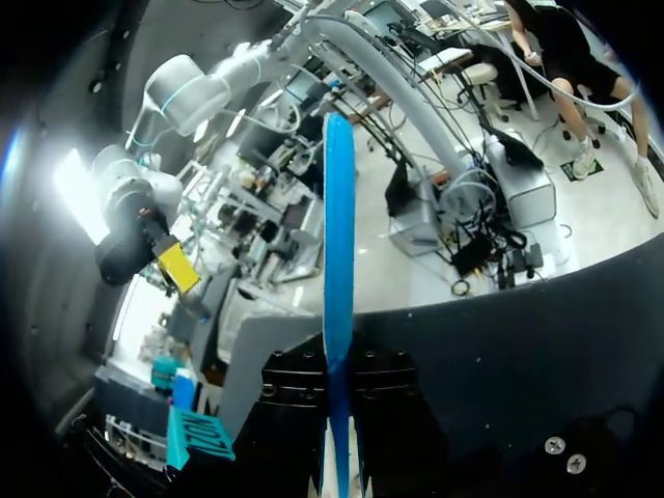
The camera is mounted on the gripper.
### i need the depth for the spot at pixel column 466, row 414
About 5.2 inches.

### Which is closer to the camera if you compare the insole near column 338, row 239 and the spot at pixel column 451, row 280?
The insole near column 338, row 239.

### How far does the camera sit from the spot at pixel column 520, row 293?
About 6.0 inches.

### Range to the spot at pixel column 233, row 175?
About 71.7 inches.

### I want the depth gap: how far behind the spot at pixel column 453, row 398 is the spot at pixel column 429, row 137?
About 21.5 inches.

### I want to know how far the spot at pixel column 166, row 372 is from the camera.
About 46.1 inches.

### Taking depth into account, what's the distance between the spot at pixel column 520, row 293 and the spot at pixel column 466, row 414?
About 4.8 inches.

